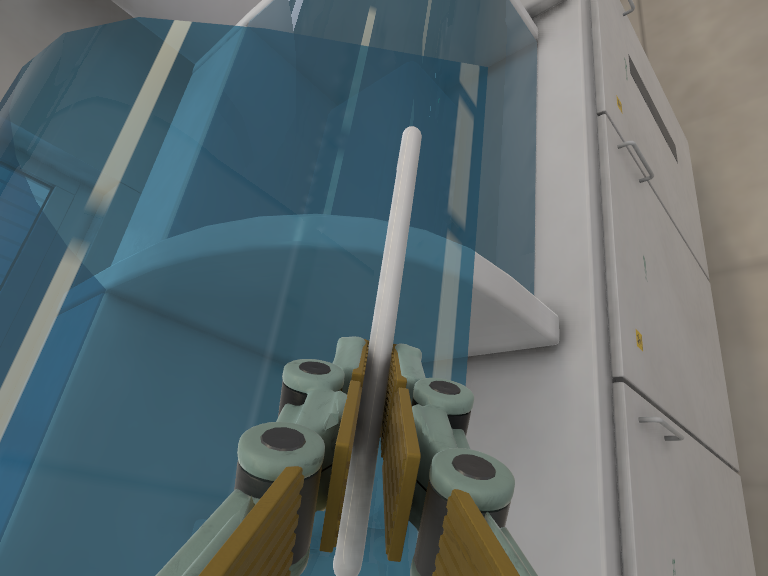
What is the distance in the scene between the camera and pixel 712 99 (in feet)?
5.811

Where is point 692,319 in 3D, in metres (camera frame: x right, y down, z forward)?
(0.700, 0.072, 1.156)

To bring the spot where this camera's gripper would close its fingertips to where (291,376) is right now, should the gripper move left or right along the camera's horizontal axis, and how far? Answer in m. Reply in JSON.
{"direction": "left", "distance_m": 0.026}

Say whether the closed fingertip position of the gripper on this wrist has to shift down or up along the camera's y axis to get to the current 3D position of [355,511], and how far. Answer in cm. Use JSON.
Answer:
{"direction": "down", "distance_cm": 3.6}

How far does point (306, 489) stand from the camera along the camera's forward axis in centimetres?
12.0

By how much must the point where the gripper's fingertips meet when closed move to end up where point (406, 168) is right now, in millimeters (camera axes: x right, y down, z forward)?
(15, -100, 45)

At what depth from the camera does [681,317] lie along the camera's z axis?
1.078 metres

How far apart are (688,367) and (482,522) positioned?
1110 mm

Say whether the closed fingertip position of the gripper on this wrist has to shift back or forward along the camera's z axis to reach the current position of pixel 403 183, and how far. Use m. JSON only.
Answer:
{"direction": "forward", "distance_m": 0.041}

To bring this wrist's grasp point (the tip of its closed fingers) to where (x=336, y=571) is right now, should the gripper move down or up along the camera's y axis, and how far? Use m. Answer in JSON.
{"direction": "down", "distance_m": 0.056}

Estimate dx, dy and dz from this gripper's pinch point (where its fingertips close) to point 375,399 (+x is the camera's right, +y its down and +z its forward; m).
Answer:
(0.001, 0.000, -0.004)

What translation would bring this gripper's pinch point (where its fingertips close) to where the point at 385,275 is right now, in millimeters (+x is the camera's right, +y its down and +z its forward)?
(5, -48, 20)

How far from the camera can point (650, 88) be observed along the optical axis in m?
1.343

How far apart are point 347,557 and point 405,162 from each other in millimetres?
171

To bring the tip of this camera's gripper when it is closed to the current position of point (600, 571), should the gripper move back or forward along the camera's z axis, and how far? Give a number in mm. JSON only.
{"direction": "forward", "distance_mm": 408}

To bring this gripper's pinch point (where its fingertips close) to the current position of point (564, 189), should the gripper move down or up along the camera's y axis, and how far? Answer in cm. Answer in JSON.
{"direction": "up", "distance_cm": 21.3}

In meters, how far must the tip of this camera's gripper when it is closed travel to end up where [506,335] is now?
0.584

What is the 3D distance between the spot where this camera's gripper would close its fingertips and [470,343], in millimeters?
620

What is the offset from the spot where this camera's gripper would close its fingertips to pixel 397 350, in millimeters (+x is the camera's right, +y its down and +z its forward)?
(10, -17, 9)

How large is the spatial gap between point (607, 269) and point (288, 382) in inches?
29.84
